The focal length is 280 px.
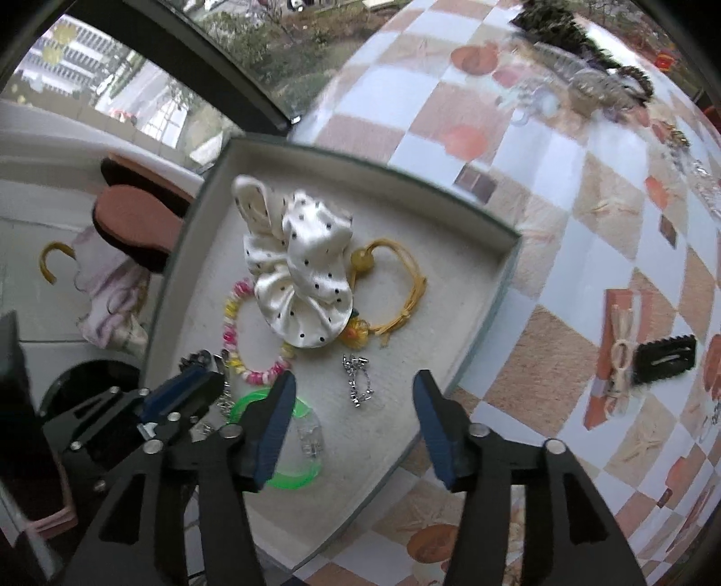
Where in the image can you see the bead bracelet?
[253, 368]

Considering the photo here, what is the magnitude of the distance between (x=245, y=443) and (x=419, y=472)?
13.1cm

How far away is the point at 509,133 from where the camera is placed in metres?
0.143

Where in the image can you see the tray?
(491, 289)

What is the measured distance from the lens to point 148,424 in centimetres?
11.8

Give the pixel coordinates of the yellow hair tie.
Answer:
(408, 289)

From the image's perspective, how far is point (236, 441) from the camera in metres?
0.071

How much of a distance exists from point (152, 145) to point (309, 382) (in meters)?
2.680

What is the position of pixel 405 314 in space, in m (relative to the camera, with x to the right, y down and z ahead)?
(0.029, 0.004, 0.153)

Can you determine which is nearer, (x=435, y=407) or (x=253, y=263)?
(x=435, y=407)

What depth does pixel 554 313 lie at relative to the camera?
0.135 meters

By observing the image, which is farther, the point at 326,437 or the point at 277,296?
the point at 326,437

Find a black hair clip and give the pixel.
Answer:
[665, 361]

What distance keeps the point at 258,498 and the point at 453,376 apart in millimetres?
199

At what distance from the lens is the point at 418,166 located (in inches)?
6.39

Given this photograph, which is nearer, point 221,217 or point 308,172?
point 308,172

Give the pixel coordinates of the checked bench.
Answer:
(563, 189)

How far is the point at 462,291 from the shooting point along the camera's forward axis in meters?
0.151

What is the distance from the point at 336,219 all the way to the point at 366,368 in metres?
0.088

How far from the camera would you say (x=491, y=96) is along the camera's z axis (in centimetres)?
14.6

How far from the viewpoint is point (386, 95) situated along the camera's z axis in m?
0.170

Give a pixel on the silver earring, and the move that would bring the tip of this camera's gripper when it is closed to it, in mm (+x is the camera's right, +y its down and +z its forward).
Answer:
(357,381), offset (2, 9, 37)

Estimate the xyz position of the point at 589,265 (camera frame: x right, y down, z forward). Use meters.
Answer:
(0.151, -0.027, 0.127)
